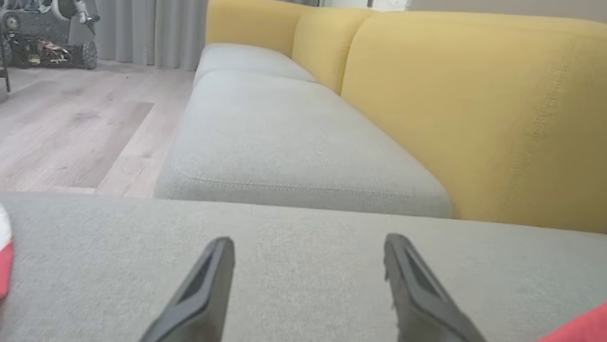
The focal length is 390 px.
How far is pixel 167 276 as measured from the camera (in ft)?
1.040

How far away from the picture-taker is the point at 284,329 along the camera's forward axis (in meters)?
0.277

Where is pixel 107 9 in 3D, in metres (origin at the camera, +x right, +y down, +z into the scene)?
(-1.638, -1.342, 3.352)

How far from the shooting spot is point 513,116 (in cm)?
69.0

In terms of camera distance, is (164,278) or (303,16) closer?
(164,278)

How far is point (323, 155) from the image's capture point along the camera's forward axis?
0.754m

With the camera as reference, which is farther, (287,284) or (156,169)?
(156,169)

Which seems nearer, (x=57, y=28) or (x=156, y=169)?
(x=156, y=169)

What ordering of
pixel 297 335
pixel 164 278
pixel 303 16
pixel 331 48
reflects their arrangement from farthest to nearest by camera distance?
pixel 303 16, pixel 331 48, pixel 164 278, pixel 297 335

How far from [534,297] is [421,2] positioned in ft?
5.522

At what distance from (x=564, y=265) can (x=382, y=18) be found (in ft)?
3.900

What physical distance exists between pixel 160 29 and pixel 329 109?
2898 millimetres

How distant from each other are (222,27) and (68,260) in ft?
9.011

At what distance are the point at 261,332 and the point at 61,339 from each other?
13.5 centimetres

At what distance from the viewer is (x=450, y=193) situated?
2.709 feet

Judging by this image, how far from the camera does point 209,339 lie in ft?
0.257

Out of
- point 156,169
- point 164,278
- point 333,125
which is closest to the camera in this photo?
point 164,278

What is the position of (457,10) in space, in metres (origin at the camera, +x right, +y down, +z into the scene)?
(0.572, -0.591, 1.483)

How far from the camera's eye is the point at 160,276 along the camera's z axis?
0.318 meters

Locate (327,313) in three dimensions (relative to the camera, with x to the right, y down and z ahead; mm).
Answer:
(20, 115, 301)

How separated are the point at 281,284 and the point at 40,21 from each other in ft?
10.798

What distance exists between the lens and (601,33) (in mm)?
647

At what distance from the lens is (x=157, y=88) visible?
2.756 meters
